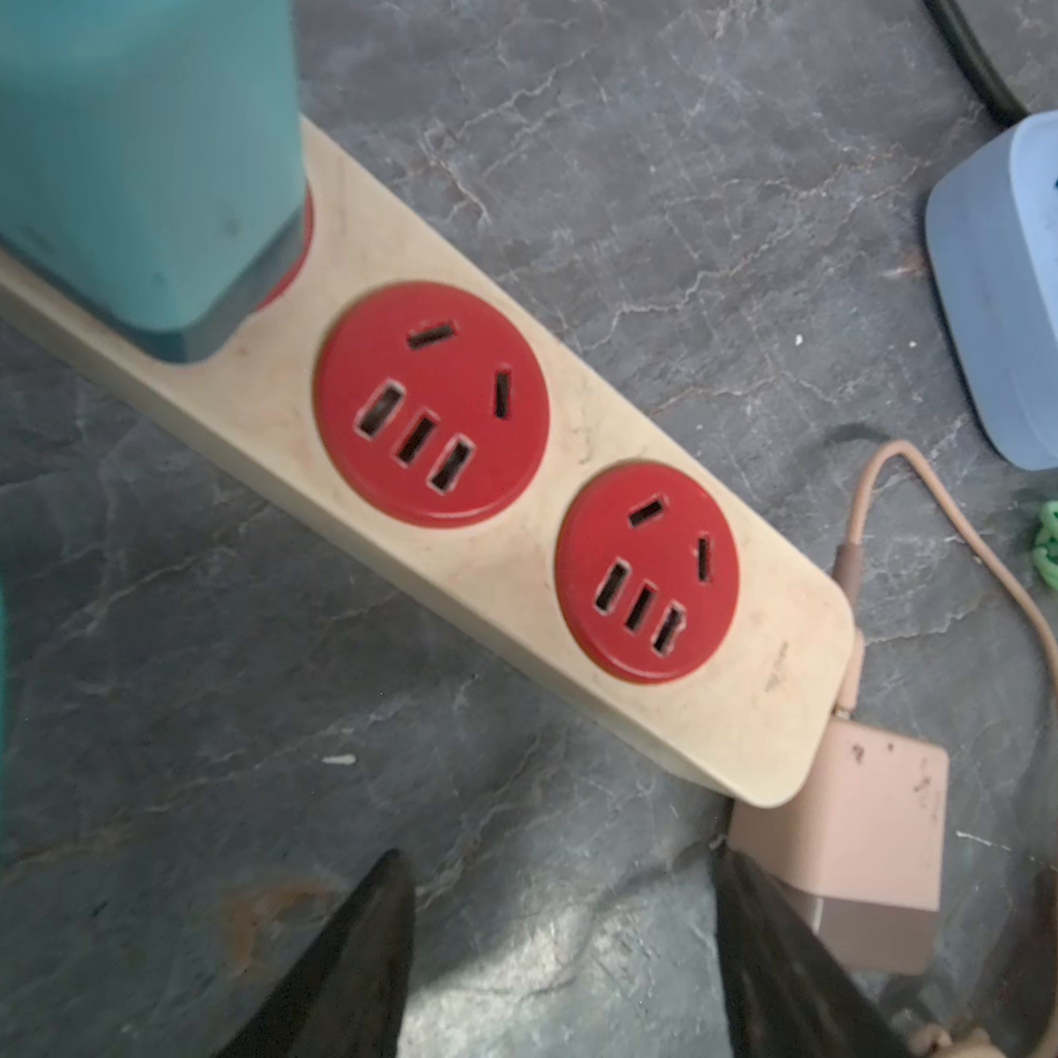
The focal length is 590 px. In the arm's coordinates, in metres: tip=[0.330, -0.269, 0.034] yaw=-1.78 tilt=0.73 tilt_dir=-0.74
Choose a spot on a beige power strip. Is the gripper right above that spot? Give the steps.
Beige power strip: at (730, 725)
Where the gripper would land: (513, 820)
Offset right in the image ≈ 0.033 m
Offset up in the image ≈ 0.019 m
Image right, in the arm's axes = (cos(yaw), sin(yaw)) = (cos(-1.78), sin(-1.78)) = (-0.208, -0.978)
Image up, in the arm's axes = (-sin(yaw), cos(yaw)) = (0.978, -0.208)
Move = offset right × image right + offset up × image up = 0.033 × (-0.208, -0.978) + 0.019 × (0.978, -0.208) = (0.012, -0.036) m
Target = tip + move = (0.330, -0.269) + (0.012, -0.036) = (0.342, -0.305) m
Length of the move = √(0.012² + (-0.036)²) = 0.038 m
Lined up (within 0.02 m)? 0.038 ≥ 0.02, so no
